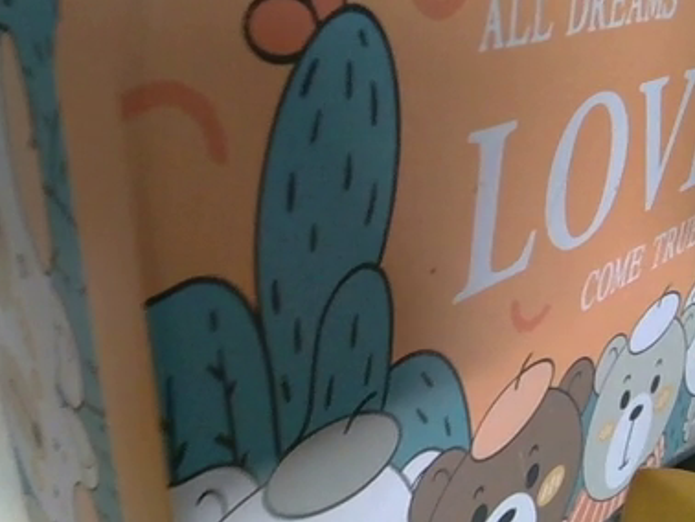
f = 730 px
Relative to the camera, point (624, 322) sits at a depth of 14.3 centimeters.
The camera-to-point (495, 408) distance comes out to 11.8 centimeters.
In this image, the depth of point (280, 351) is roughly 7.9 centimeters.
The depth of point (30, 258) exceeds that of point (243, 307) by 2.0 centimeters.
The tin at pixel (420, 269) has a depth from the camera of 9.2 centimeters.
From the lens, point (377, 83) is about 7.7 centimeters away.
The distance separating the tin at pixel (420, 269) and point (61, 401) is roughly 5.3 centimeters.
